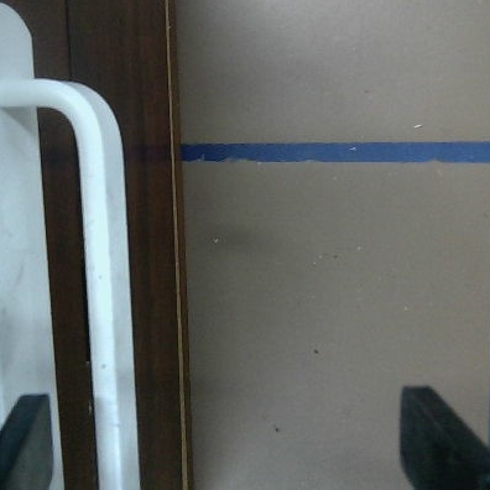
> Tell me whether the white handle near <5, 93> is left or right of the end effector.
Left.
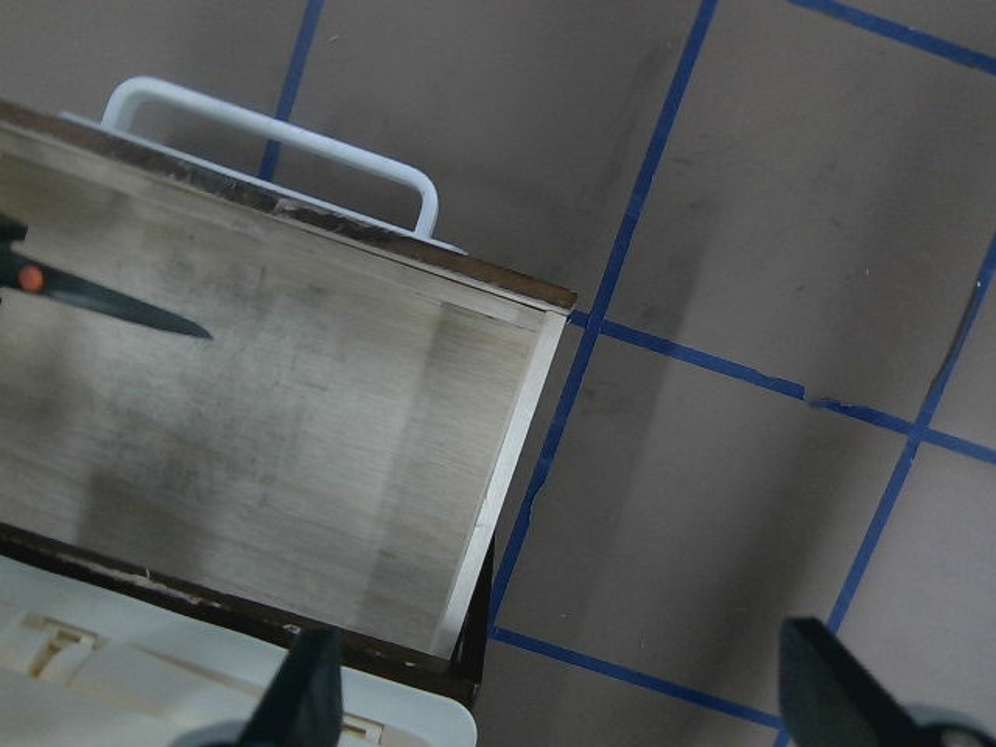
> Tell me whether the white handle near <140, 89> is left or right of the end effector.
Left.
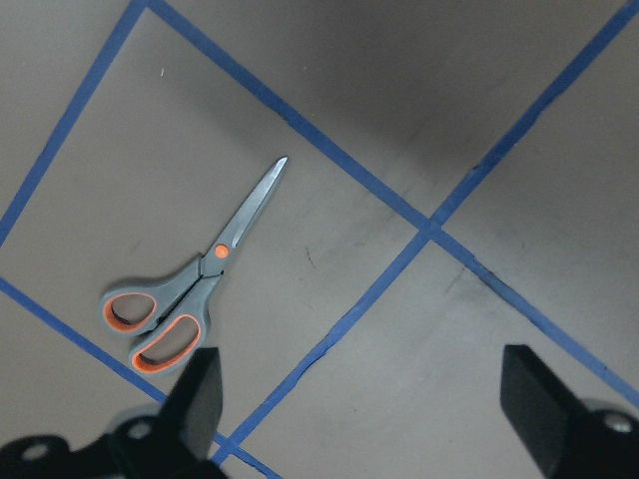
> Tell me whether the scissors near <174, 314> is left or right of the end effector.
Left.
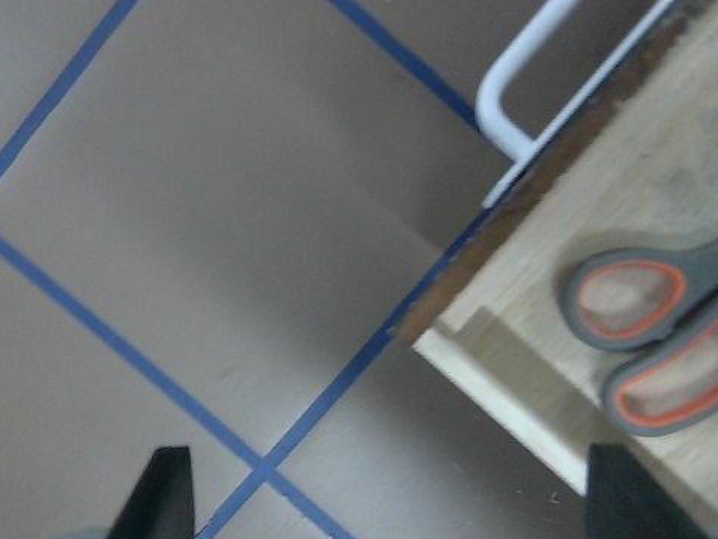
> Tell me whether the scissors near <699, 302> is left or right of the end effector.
Right.
